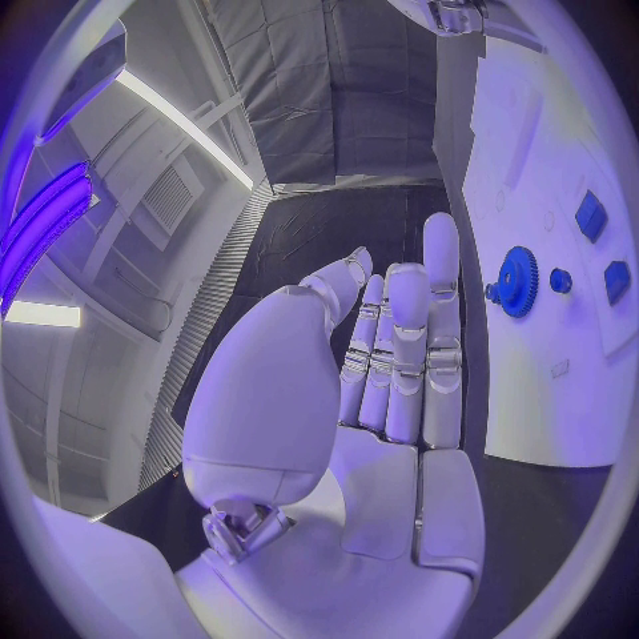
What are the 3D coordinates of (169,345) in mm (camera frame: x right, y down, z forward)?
(-1258, 164, 1182)

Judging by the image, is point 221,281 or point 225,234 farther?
point 225,234

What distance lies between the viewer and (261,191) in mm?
1625

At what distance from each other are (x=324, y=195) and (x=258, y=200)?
756 millimetres

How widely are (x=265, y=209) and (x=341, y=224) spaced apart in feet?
2.606

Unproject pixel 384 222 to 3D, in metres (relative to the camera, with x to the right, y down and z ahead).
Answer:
(0.337, -0.427, 0.903)

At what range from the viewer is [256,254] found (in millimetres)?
1199

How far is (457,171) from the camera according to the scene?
278 millimetres

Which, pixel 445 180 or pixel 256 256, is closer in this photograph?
pixel 445 180

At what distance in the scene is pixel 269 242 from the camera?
47.12 inches

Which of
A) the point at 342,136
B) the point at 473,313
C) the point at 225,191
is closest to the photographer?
the point at 473,313

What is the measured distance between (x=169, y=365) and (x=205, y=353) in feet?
1.630

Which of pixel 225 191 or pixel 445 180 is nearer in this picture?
pixel 445 180

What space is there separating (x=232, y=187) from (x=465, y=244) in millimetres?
2512

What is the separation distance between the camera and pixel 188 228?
162.6cm

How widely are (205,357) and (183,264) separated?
1037 mm

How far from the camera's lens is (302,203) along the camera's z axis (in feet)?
4.080

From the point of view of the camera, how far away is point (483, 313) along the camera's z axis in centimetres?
19.7

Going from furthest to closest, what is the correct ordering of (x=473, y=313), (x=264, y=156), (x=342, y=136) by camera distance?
(x=264, y=156) > (x=342, y=136) > (x=473, y=313)

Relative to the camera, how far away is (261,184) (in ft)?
5.557

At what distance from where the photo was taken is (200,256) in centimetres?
150.3

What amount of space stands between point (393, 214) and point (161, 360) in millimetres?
1869

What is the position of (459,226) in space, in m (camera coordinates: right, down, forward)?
(0.276, -0.150, 0.284)
